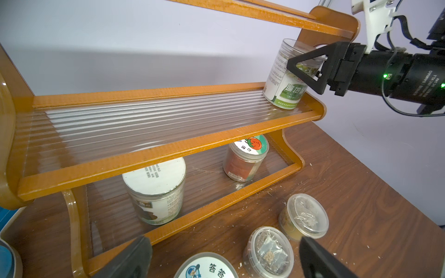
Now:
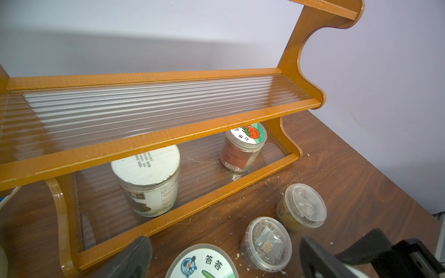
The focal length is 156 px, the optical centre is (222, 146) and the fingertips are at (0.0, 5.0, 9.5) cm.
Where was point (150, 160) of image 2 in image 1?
[158, 171]
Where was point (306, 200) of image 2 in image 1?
[308, 210]
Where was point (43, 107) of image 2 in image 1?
[63, 123]
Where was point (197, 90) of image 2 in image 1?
[202, 104]
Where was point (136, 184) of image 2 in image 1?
[145, 193]
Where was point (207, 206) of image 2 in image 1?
[211, 215]
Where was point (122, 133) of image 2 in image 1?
[134, 146]
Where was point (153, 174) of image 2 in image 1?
[161, 184]
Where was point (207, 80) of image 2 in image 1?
[211, 94]
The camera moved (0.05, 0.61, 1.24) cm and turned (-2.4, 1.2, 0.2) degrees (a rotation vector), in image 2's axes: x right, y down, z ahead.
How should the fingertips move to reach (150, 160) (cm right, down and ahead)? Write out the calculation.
Same point in image 1: (158, 171)
Lens distortion: small
Without the rotation = (158, 171) rotated by (2.4, -1.2, -0.2) degrees = (155, 165)
Disparity in x = 155 - 150 = 5 px, too small to triangulate
Depth by eye ≈ 20.3 cm
Right of the camera = (x - centre x) · depth / focal length = (150 - 222) · 20.3 / 156 = -9.4 cm
Down from the camera = (y - centre y) · depth / focal length = (160 - 146) · 20.3 / 156 = 1.8 cm
From the fingertips = (right, down, depth) - fingertips = (-9.4, 1.8, 20.3) - (0.0, 5.0, 9.5) = (-9.4, -3.2, 10.8) cm
If I closed now, would that point be between the fingertips? no
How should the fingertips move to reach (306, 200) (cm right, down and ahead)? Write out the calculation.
Same point in image 1: (308, 210)
Lens distortion: small
Without the rotation = (308, 210) rotated by (2.4, -1.2, -0.2) degrees = (303, 202)
Disparity in x = 303 - 306 = -3 px, too small to triangulate
Depth by eye ≈ 29.0 cm
Right of the camera ≈ 15.6 cm
Down from the camera ≈ 9.3 cm
From the fingertips = (right, down, depth) - fingertips = (15.6, 9.3, 29.0) - (0.0, 5.0, 9.5) = (15.6, 4.3, 19.5) cm
If I closed now, would that point be between the fingertips? no
